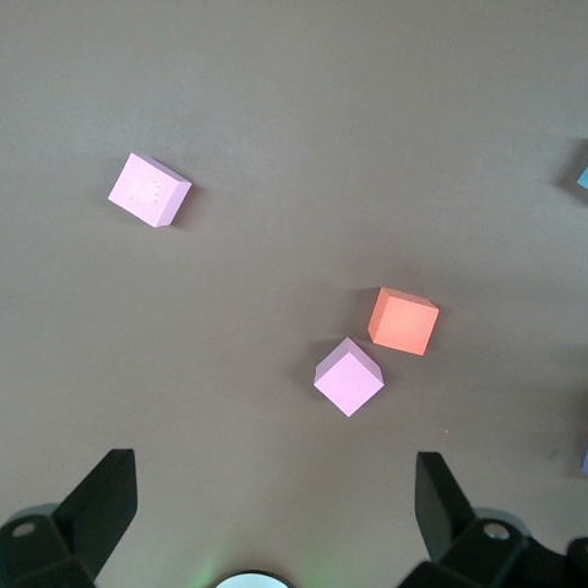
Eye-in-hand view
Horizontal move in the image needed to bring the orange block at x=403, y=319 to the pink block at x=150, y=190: left.
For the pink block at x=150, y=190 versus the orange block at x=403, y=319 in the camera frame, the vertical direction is up.
